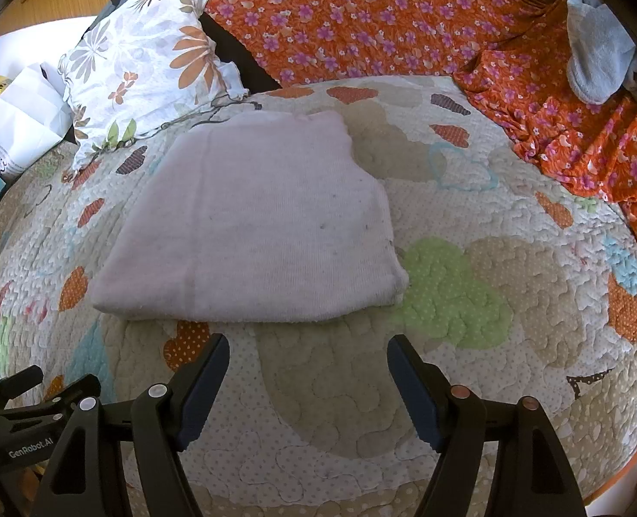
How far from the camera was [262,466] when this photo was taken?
0.109 metres

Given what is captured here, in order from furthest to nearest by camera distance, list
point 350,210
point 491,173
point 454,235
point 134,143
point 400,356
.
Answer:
point 134,143, point 491,173, point 454,235, point 350,210, point 400,356

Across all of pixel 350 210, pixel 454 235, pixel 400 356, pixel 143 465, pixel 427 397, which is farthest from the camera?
pixel 454 235

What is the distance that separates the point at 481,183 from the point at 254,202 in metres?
0.236

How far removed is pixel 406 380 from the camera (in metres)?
0.085

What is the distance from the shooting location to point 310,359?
148 millimetres

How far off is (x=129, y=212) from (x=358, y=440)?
33.7 centimetres

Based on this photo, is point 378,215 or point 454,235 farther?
point 454,235

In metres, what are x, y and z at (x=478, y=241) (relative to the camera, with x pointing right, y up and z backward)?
(0.136, 0.016, -0.196)

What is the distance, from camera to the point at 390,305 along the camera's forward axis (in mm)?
165

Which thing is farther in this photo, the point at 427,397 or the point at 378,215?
the point at 378,215

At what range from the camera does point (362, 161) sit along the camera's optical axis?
10.56 inches

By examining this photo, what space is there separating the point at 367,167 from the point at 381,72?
0.386 meters

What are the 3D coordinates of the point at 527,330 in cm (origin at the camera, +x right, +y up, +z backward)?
(14.9, -4.9, -14.0)

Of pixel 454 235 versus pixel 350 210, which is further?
pixel 454 235

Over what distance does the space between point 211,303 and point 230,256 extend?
3.2cm

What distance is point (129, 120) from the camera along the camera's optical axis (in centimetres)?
37.7

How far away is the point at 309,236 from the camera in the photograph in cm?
16.7

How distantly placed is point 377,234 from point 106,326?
0.744 feet

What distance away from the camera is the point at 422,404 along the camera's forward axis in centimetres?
7.1

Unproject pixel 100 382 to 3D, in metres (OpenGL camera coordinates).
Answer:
(-0.168, -0.095, -0.136)

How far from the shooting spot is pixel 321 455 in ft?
0.369

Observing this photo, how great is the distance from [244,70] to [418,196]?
18.31 inches
